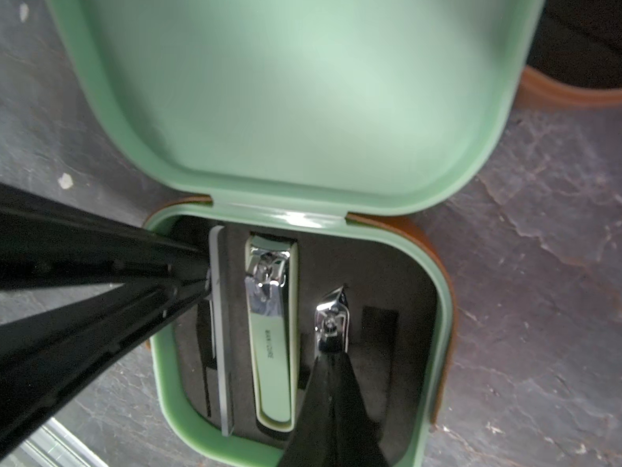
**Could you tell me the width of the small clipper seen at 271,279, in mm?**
18 mm

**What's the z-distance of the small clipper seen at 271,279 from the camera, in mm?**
92 mm

